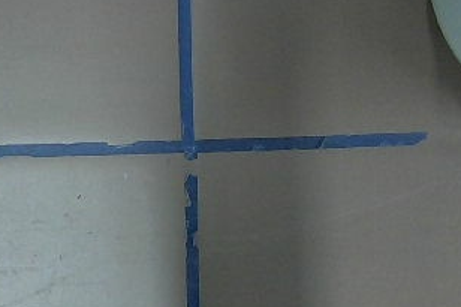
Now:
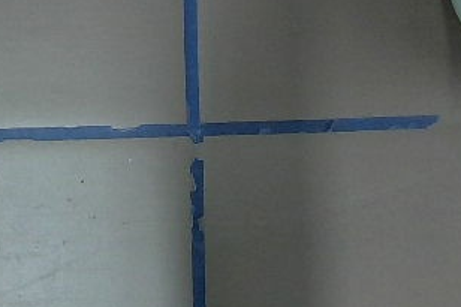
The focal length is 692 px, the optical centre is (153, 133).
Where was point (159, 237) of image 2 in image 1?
[154, 251]
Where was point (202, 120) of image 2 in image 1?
[196, 137]
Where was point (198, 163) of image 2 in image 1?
[192, 180]
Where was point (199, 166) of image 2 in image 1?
[194, 182]
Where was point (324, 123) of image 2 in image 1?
[315, 140]
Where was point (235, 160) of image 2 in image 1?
[229, 176]
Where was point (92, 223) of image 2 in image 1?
[88, 238]
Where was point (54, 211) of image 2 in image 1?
[51, 226]
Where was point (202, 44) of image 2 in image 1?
[196, 62]
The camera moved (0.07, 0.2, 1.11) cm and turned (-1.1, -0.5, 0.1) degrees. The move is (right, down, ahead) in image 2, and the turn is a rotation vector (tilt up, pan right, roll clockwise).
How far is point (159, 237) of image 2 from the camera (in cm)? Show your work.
In image 1: (154, 251)
Lens distortion: small
Without the rotation = (154, 251) rotated by (1.1, 0.5, -0.1) degrees = (160, 237)
Disparity in x = 160 - 159 = 1 px, too small to triangulate
Depth by eye ≈ 52.6 cm
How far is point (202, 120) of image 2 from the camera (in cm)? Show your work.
In image 1: (196, 137)
Lens distortion: small
Without the rotation = (196, 137) rotated by (1.1, 0.5, -0.1) degrees = (202, 124)
Disparity in y = 124 - 120 = 4 px, too small to triangulate
Depth by eye ≈ 52.0 cm
